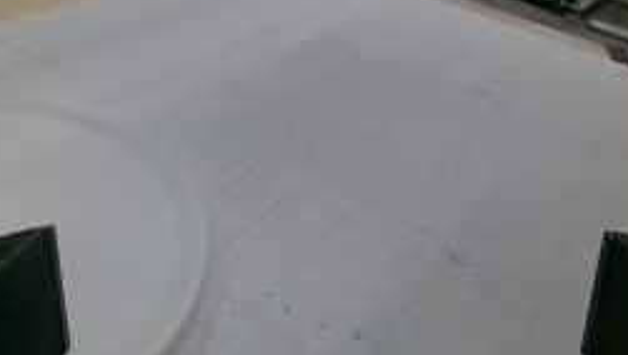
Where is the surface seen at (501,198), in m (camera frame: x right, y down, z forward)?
(0.106, 0.013, 0.318)

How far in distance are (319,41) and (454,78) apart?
0.114 meters

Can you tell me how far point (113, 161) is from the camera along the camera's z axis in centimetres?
25.7

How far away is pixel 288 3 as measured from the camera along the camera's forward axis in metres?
0.528

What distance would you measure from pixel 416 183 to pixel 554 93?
21.4cm

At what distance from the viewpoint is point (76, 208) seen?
8.83 inches

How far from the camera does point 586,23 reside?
2.898 metres

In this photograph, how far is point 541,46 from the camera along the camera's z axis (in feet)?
1.846

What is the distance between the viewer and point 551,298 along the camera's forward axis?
10.07 inches

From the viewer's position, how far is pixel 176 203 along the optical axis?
239 millimetres

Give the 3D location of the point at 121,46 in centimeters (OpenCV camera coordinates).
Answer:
(-13.7, -9.3, 38.3)

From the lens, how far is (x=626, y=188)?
35.7cm

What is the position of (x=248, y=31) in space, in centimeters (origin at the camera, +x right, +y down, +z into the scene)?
(-5.4, -11.9, 45.1)

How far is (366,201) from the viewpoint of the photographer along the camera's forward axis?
0.290 metres

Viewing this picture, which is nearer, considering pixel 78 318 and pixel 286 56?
pixel 78 318

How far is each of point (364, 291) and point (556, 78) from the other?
346 millimetres

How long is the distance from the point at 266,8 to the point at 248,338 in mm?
372

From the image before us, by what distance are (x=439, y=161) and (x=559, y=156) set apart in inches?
3.67

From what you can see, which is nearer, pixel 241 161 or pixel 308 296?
pixel 308 296

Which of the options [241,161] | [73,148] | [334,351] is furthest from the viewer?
[241,161]

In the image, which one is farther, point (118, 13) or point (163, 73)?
point (118, 13)

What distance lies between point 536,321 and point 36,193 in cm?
22.5

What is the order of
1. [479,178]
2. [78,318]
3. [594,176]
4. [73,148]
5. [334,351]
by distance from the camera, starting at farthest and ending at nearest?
[594,176]
[479,178]
[73,148]
[334,351]
[78,318]
